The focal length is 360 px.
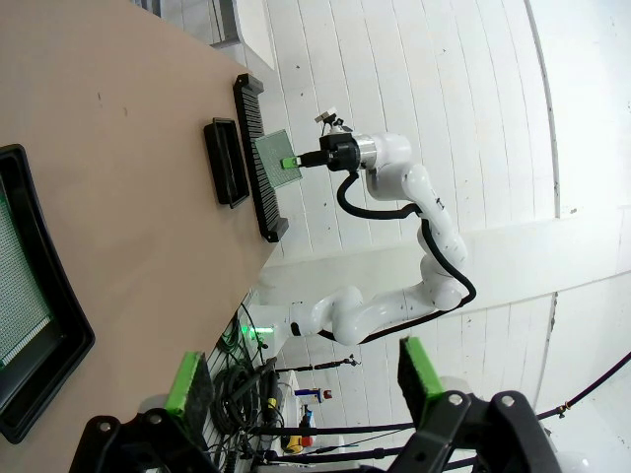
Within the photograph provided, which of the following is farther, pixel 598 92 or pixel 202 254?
pixel 598 92

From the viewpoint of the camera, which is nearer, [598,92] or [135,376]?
[135,376]

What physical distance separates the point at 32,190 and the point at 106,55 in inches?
9.73

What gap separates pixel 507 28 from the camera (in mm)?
1681

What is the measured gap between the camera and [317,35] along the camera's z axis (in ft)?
6.094

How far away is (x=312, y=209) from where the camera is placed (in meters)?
2.180

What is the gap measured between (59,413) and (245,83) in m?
0.876

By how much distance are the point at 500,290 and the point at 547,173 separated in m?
0.820

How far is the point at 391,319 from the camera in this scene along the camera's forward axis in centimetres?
108.1

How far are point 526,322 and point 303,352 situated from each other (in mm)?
1639

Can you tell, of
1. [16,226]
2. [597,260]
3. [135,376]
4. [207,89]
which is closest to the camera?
[16,226]

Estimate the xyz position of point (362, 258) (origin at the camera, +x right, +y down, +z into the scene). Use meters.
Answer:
(0.295, 0.108, 2.179)

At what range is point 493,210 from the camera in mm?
1995

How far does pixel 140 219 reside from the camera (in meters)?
0.431

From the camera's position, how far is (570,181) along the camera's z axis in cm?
188.1

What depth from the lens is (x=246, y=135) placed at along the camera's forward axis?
0.919 metres

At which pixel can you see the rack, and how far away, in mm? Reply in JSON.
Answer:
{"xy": [268, 211], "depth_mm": 1012}

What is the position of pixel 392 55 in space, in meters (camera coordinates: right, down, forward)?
(0.455, -1.074, 1.837)
